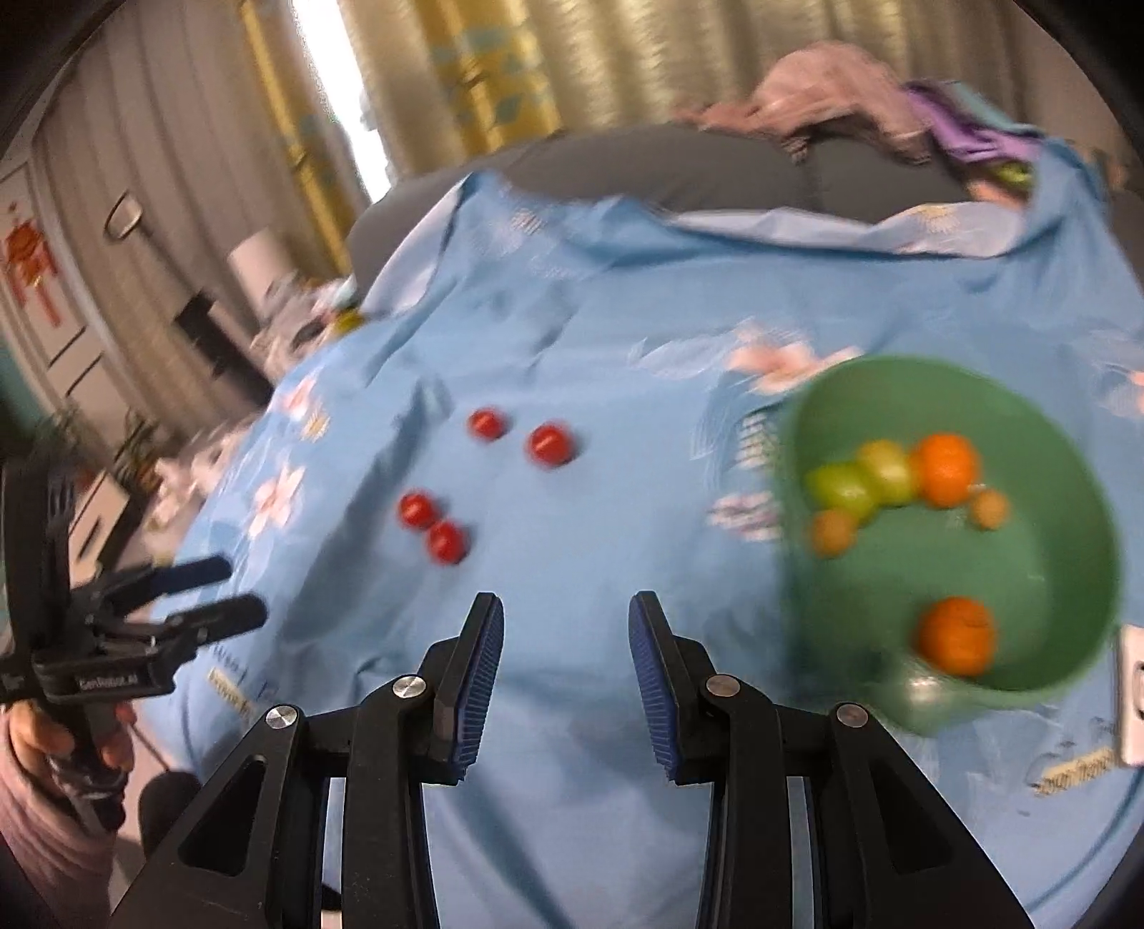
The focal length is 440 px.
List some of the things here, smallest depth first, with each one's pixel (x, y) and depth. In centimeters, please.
small brown fruit: [833, 531], 19.9 cm
green fruit: [887, 467], 20.5 cm
green fruit: [846, 487], 20.8 cm
red cherry tomato: [446, 542], 26.6 cm
red cherry tomato: [417, 510], 28.9 cm
red cherry tomato: [550, 445], 29.8 cm
red cherry tomato: [486, 424], 33.9 cm
blue floral cloth: [565, 412], 34.6 cm
gray sofa: [672, 168], 46.7 cm

